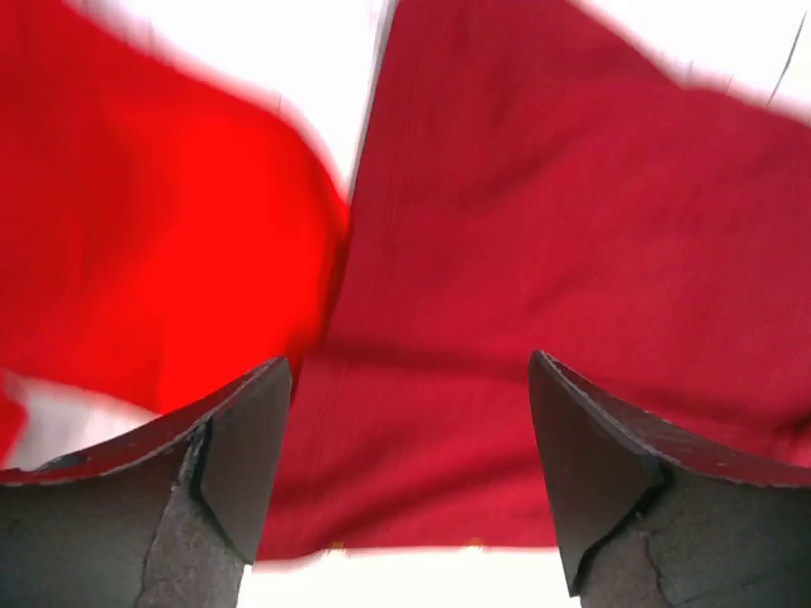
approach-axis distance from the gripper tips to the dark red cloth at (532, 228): 13.0 centimetres
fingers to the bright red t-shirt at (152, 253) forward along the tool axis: 8.5 centimetres
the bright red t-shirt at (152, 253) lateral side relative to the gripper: left
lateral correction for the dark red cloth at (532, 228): right
